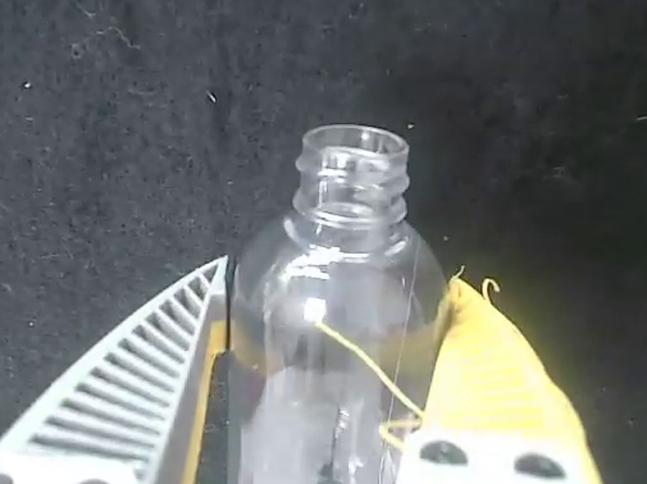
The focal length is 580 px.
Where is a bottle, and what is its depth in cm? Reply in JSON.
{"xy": [338, 286], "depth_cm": 9.8}
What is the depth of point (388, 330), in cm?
9.7
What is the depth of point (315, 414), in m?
0.100
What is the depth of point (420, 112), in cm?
12.5
